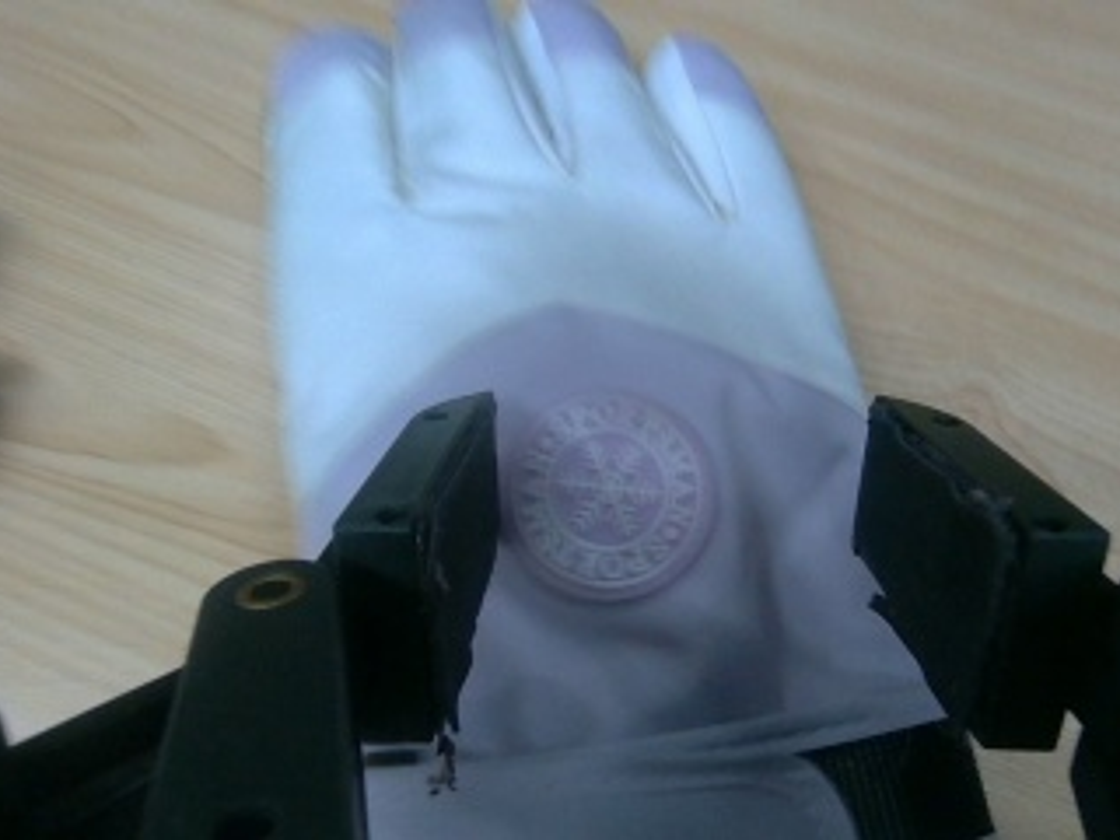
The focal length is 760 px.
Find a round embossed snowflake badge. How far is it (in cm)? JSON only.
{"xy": [607, 495], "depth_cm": 9.3}
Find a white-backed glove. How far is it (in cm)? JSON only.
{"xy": [547, 250], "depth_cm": 12.9}
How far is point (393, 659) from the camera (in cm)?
7.0
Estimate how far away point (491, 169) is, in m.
0.137
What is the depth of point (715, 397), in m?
0.116
